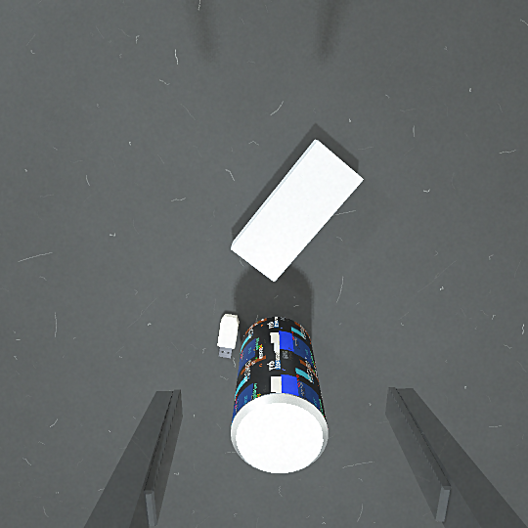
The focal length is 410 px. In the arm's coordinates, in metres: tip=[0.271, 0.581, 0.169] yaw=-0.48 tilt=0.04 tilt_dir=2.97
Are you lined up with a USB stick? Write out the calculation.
USB stick: at (228, 334)
Spot straight below the gripper: (274, 233)
Offset right in the image ~ -0.042 m
Offset up in the image ~ -0.101 m
Image right, in the arm's axes = (cos(yaw), sin(yaw)) = (cos(-0.48), sin(-0.48)) = (0.887, -0.462)
Image up, in the arm's axes = (-sin(yaw), cos(yaw)) = (0.462, 0.887)
Move = offset right * image right + offset up * image up = -0.042 * (0.887, -0.462) + (-0.101) * (0.462, 0.887) = (-0.084, -0.070) m
New position = tip + move = (0.271, 0.581) + (-0.084, -0.070) = (0.187, 0.511) m
Length of the move = sqrt((-0.084)**2 + (-0.070)**2) = 0.109 m
Lined up (within 0.02 m)? 0.109 >= 0.02, so no
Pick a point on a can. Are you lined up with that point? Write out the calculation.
Can: at (278, 399)
Spot straight below the gripper: (274, 233)
Offset right in the image ~ 0.001 m
Offset up in the image ~ -0.086 m
Image right, in the arm's axes = (cos(yaw), sin(yaw)) = (cos(-0.48), sin(-0.48)) = (0.887, -0.462)
Image up, in the arm's axes = (-sin(yaw), cos(yaw)) = (0.462, 0.887)
Move = offset right * image right + offset up * image up = 0.001 * (0.887, -0.462) + (-0.086) * (0.462, 0.887) = (-0.039, -0.077) m
New position = tip + move = (0.271, 0.581) + (-0.039, -0.077) = (0.232, 0.504) m
Length of the move = sqrt((-0.039)**2 + (-0.077)**2) = 0.086 m
Lined up (within 0.02 m)? 0.086 >= 0.02, so no
